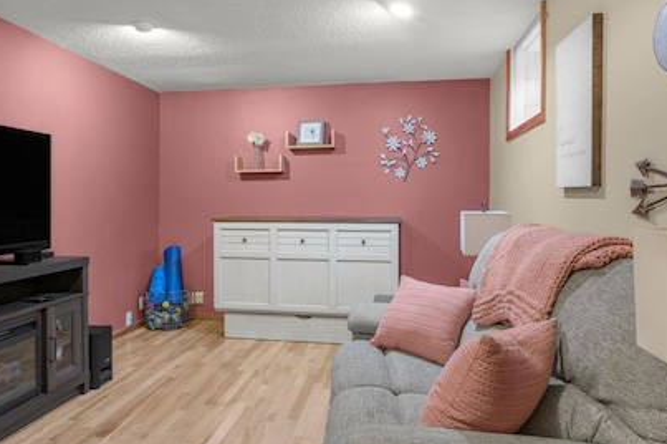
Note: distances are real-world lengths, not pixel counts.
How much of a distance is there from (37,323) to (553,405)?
2.60 metres

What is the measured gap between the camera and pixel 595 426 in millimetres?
1332

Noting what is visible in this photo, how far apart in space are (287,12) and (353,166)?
2.03 metres

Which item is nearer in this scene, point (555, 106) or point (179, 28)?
point (555, 106)

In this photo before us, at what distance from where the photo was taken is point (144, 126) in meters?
4.77

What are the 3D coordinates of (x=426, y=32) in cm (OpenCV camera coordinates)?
(61, -127, 339)

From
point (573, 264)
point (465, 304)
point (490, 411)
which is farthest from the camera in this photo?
point (465, 304)

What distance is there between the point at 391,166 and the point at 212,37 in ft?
6.81

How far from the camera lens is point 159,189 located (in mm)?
5089

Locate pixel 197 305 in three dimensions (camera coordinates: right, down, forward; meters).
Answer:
(-1.37, 0.83, 5.06)

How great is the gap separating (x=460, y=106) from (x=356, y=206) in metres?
1.32

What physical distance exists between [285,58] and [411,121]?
1.40m

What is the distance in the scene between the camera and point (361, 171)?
4842 mm

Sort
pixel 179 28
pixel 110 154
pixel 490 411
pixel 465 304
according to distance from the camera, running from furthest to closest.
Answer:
1. pixel 110 154
2. pixel 179 28
3. pixel 465 304
4. pixel 490 411

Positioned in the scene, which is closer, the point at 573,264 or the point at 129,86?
the point at 573,264

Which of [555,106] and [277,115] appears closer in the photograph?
[555,106]

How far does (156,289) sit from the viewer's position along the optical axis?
184 inches

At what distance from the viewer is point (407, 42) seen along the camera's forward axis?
11.8ft

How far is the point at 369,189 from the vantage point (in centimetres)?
484

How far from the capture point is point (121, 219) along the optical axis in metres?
4.36

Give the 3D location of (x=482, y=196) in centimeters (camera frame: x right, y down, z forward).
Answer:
(135, -24, 473)

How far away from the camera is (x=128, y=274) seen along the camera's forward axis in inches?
176

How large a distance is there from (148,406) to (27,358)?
707 millimetres
